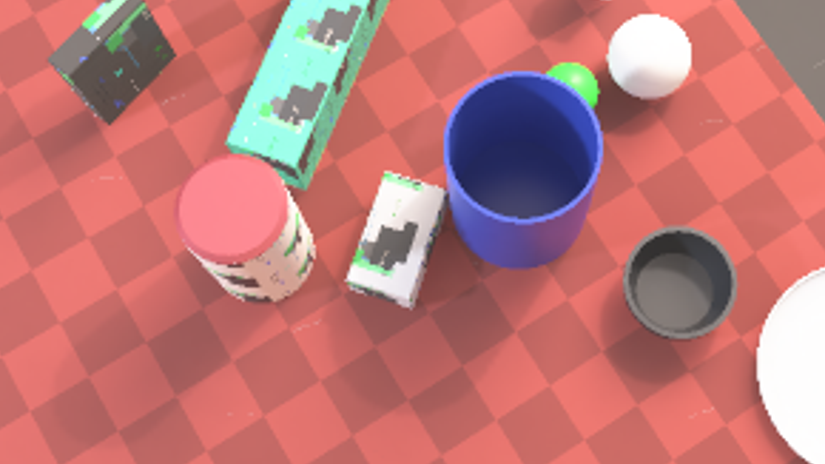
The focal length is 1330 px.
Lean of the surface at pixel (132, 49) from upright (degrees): 0 deg
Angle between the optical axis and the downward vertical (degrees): 15 deg
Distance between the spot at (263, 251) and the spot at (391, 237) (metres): 0.113 m
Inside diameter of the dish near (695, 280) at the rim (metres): 0.066 m
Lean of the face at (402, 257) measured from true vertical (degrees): 89 deg
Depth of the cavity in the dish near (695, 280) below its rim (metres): 0.029 m
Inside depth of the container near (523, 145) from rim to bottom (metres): 0.122 m
